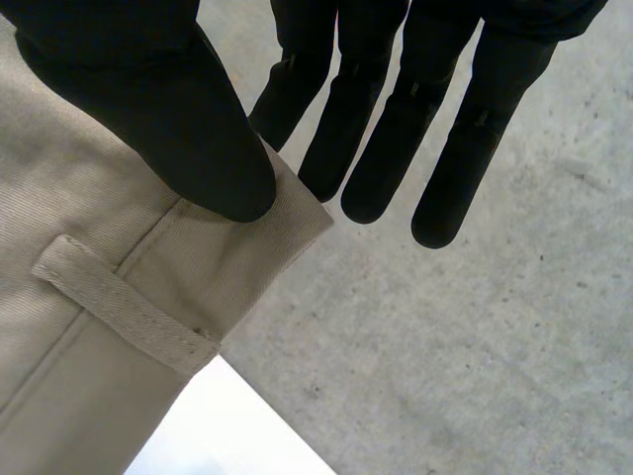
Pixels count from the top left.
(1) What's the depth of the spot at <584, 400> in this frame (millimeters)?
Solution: Estimated at 501 millimeters.
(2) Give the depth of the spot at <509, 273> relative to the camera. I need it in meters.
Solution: Estimated at 0.54 meters.
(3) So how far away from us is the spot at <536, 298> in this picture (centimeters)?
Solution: That's 53 centimeters.
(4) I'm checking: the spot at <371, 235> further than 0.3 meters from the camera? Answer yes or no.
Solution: Yes.
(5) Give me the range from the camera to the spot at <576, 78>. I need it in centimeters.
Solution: 52 centimeters from the camera.
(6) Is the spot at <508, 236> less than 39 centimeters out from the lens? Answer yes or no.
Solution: No.
